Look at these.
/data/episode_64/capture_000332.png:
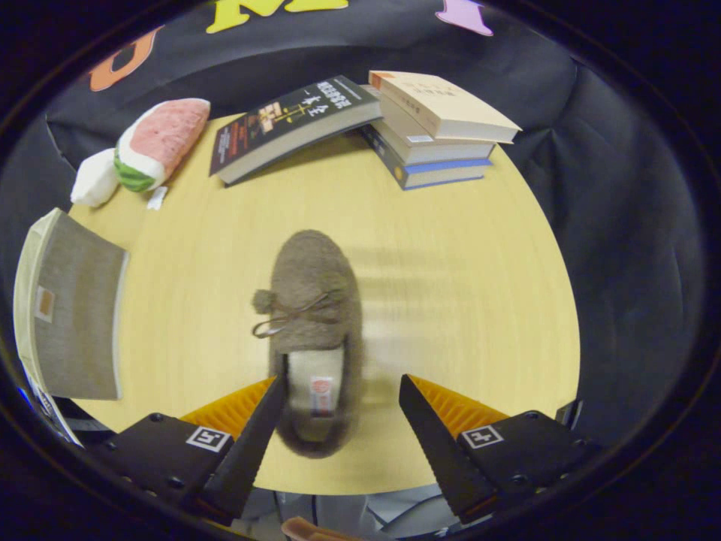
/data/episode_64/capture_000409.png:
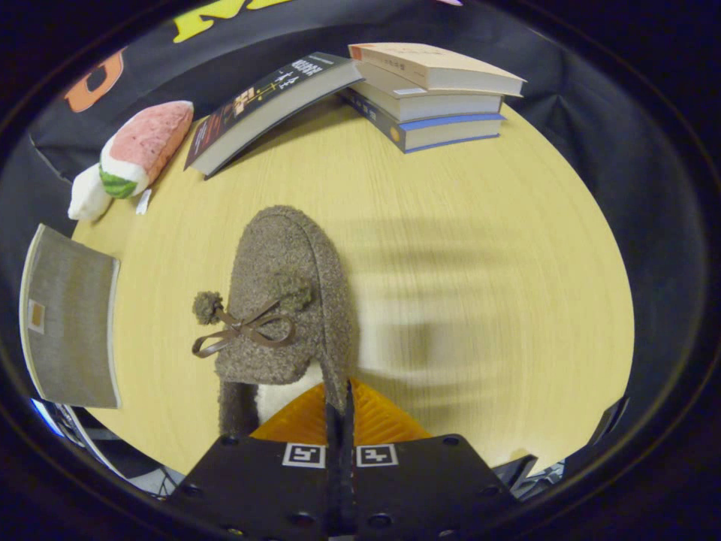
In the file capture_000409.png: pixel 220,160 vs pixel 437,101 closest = pixel 437,101
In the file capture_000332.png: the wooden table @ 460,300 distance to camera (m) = 0.27
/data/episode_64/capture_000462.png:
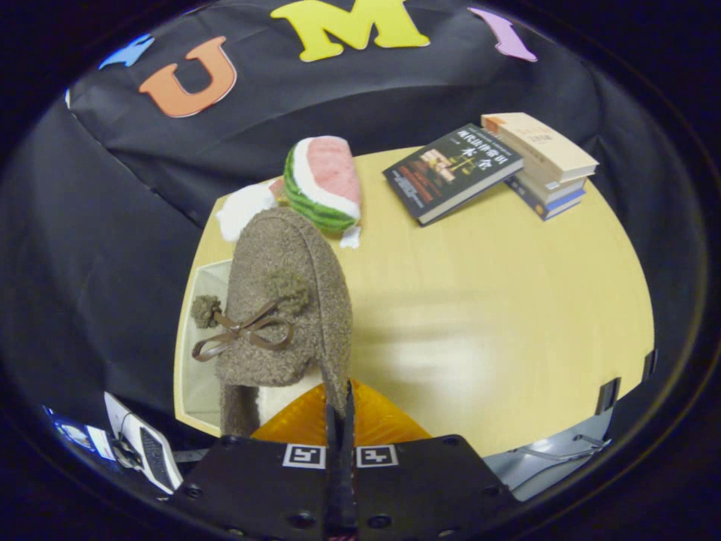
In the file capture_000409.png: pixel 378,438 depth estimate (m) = 0.08
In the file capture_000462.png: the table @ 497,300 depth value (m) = 0.36
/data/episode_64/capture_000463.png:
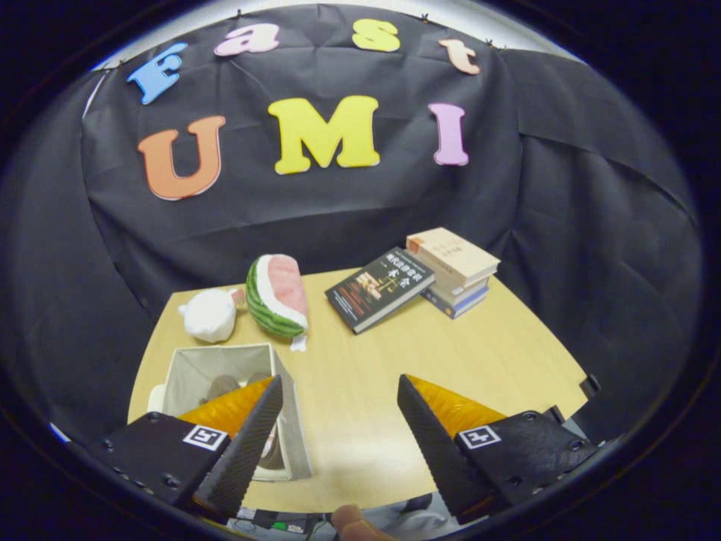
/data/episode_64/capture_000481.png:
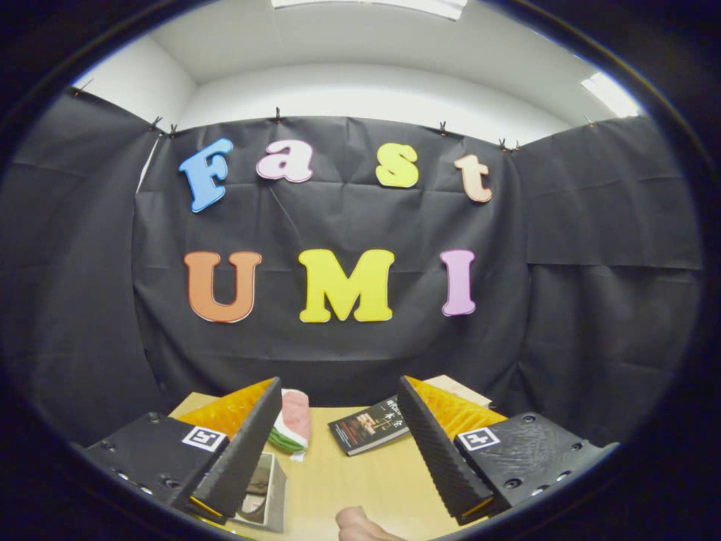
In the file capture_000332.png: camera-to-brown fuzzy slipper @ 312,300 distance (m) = 0.17
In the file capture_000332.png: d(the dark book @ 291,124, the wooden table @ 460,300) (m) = 0.35
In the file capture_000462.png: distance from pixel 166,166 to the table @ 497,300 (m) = 1.08
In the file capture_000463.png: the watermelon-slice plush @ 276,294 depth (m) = 0.54
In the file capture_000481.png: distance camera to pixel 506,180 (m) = 1.05
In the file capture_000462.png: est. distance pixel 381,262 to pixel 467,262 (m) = 0.16
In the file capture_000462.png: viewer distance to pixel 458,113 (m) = 0.53
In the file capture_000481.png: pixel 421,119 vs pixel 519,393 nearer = pixel 519,393
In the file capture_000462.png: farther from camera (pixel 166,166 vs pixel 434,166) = pixel 166,166
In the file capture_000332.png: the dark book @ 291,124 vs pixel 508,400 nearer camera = pixel 508,400
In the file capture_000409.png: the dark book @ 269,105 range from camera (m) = 0.20
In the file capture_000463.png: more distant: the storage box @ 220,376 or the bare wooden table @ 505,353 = bare wooden table
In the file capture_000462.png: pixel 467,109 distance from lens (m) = 0.51
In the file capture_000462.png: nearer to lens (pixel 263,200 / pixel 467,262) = pixel 467,262
